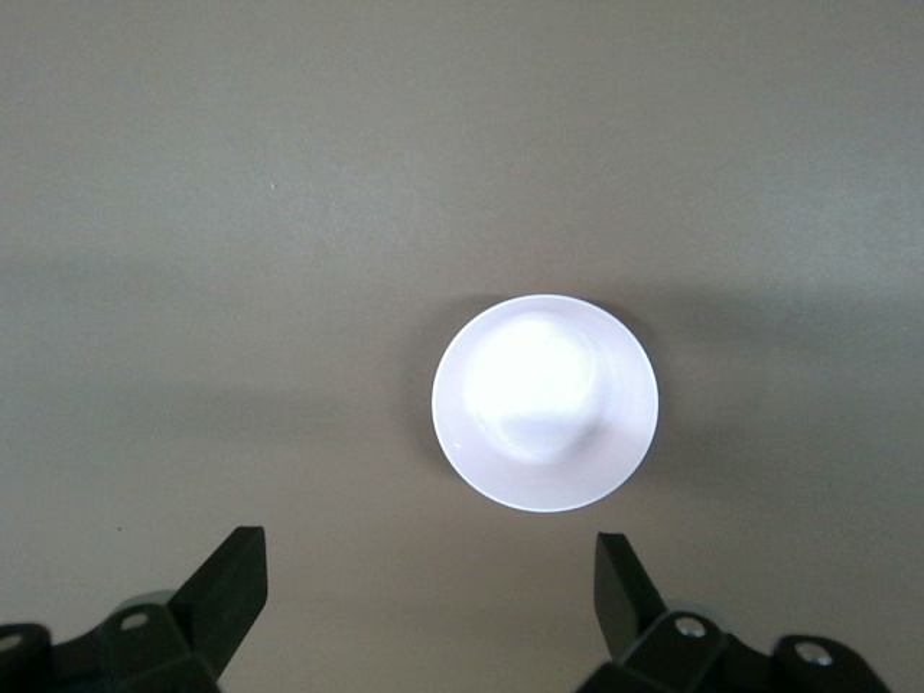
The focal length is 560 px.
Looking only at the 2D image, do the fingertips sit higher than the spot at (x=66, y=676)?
Yes.
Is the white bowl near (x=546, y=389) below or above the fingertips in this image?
In the image, the white bowl near (x=546, y=389) is above the fingertips.
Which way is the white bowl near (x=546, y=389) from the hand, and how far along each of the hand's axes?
The move is 0.058 meters to the right, 0.025 meters up and 0.177 meters forward.
